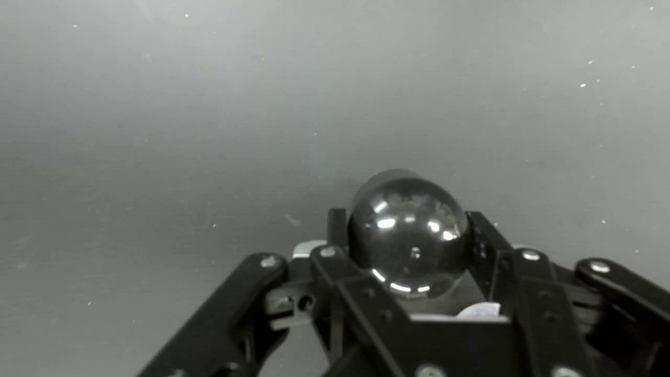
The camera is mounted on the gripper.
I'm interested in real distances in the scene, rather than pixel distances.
pixel (38, 286) → pixel (388, 139) length	26.8 centimetres.
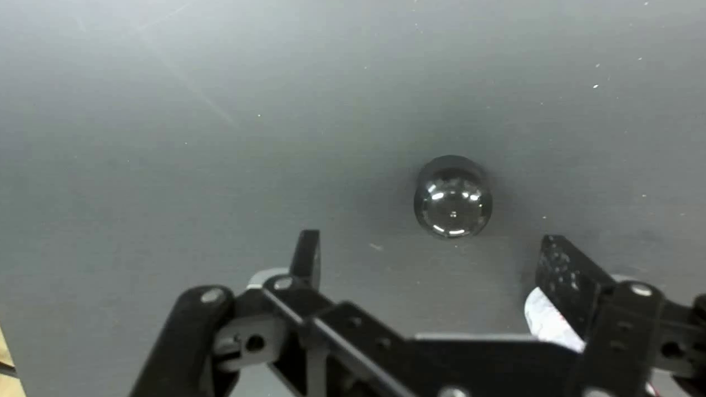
the lid at pixel (453, 205) → the can at pixel (547, 321) length	11.4 centimetres.
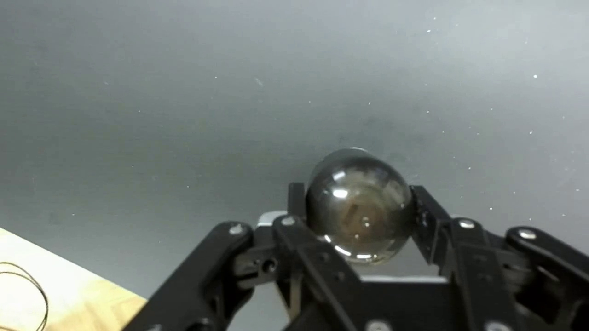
the lid at pixel (360, 221) → pixel (407, 216) length	2.3 centimetres.
